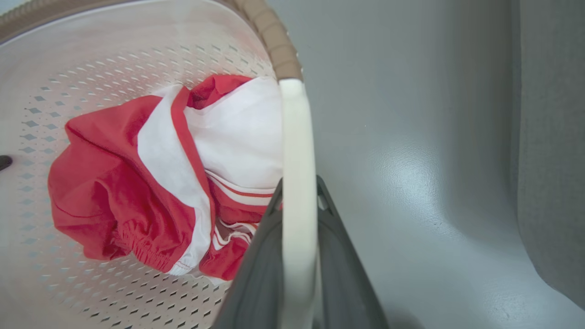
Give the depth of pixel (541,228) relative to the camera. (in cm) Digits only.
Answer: 16.9
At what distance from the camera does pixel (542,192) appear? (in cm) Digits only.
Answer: 17.1
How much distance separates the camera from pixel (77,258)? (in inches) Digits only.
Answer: 8.5
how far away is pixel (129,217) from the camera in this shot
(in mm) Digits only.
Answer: 177
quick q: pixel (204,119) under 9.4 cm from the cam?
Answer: no
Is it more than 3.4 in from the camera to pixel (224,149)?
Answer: yes
